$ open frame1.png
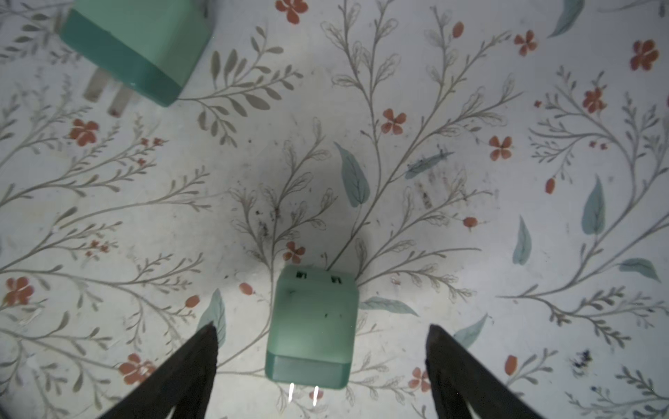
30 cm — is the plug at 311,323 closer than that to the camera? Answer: Yes
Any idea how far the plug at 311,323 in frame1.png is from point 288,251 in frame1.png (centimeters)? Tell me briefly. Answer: Around 3.8 cm, point to point.
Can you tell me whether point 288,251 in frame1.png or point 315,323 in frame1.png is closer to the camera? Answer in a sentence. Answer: Point 315,323 in frame1.png is nearer.
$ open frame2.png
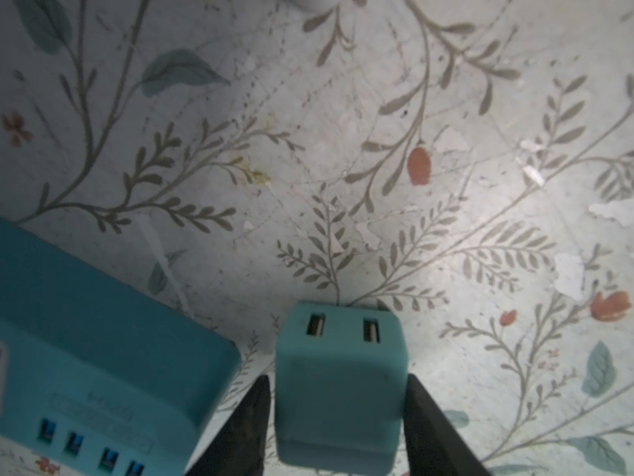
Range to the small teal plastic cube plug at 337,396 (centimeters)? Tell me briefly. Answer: About 8.0 cm from the camera.
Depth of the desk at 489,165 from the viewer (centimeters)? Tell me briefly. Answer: Roughly 7.7 cm.
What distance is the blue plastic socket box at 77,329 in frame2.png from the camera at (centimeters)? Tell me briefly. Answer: Approximately 8.9 cm.
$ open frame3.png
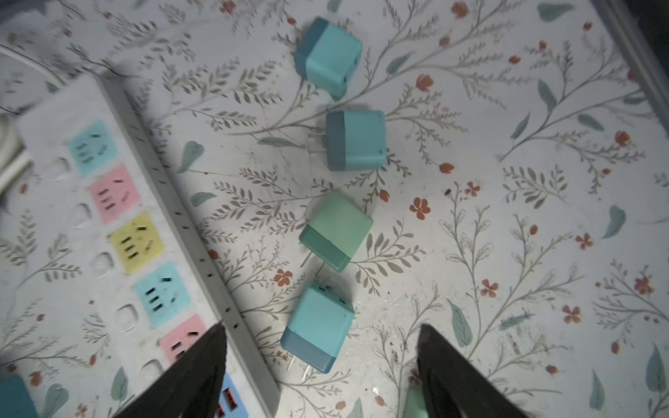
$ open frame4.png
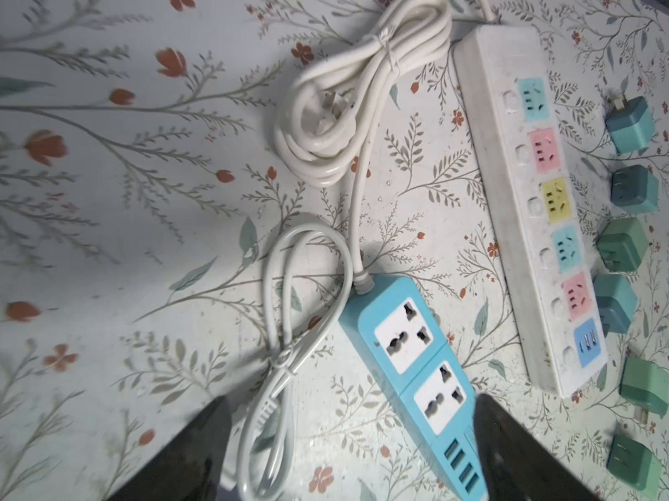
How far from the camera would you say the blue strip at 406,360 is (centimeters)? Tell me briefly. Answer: 17.6 cm from the camera.
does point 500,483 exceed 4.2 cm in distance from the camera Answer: Yes
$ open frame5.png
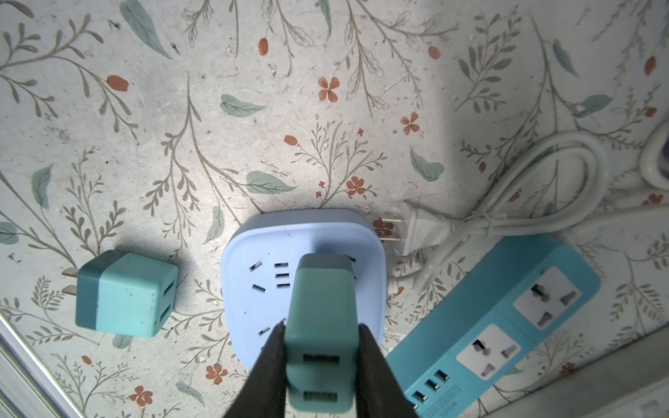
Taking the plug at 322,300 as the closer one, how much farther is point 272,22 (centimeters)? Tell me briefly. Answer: Roughly 3.8 cm farther from the camera.
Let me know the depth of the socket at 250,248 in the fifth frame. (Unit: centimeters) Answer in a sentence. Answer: The camera is 13.0 cm from the socket at 250,248 in the fifth frame.
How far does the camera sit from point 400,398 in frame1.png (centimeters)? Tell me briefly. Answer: Roughly 13.9 cm from the viewpoint.
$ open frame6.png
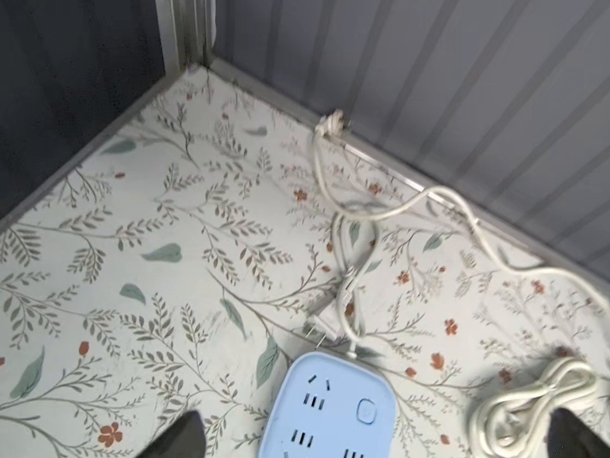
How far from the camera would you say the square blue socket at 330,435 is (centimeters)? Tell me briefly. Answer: Depth: 28.9 cm.
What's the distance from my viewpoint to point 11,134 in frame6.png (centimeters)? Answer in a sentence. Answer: Its depth is about 36.8 cm.
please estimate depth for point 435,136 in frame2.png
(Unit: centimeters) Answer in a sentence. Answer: It's roughly 7.7 cm from the lens.
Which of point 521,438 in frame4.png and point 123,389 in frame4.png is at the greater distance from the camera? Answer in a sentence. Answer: Point 123,389 in frame4.png is the farther one.
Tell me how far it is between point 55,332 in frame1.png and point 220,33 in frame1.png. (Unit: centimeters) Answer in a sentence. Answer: It comes to 18.0 cm.
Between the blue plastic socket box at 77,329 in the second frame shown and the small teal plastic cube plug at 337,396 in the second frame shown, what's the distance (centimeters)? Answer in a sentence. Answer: That's roughly 8.3 cm.
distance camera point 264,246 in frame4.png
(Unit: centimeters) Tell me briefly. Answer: 18.1 cm from the camera.
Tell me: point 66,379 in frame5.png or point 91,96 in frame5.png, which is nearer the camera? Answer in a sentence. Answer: I'd say point 91,96 in frame5.png.
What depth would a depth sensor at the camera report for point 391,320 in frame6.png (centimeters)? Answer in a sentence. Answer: Point 391,320 in frame6.png sits about 37.2 cm away.
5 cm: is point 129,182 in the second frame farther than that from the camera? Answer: Yes
